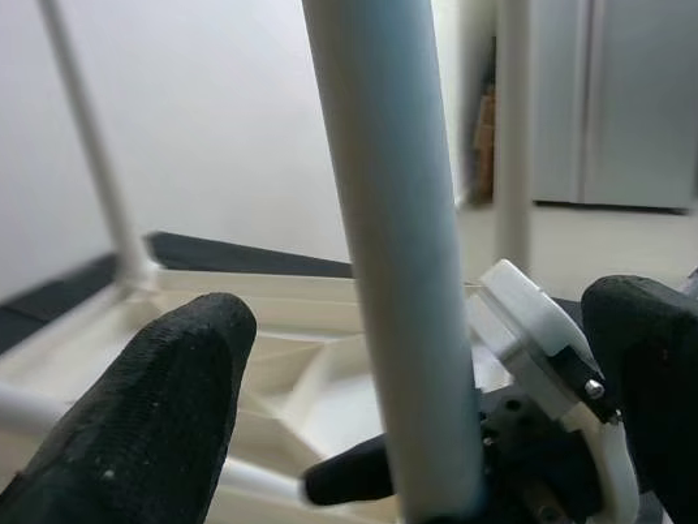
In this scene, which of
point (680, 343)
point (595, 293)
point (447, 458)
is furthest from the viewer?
point (447, 458)

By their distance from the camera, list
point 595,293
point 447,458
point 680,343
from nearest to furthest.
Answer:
point 680,343
point 595,293
point 447,458

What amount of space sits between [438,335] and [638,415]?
5.2 centimetres

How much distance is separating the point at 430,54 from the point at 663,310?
0.07m

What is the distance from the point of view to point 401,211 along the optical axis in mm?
113

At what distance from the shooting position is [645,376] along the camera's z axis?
7.9 cm

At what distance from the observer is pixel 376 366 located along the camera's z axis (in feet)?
0.45

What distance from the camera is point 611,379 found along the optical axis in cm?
9.2

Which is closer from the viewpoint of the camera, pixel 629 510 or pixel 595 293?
pixel 595 293

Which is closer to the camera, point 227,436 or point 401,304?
point 227,436

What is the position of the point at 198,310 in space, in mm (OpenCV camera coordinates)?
(-25, 8, 89)

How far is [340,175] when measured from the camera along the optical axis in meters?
0.11

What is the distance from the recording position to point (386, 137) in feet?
0.35

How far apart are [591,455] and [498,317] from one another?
5.2cm

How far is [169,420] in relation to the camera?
0.07 m

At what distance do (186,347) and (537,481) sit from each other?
131 mm

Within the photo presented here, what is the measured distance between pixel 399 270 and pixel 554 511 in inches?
3.86

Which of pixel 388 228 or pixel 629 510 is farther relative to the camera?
pixel 629 510

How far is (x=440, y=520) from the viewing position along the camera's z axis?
0.489ft

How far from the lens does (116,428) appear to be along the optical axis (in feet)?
0.21

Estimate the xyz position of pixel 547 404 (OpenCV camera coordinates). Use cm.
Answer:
(5.8, 4.2, 15.3)

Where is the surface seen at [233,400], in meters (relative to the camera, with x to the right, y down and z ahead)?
(-0.019, 0.023, 0.088)

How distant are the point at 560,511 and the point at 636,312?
0.10 m
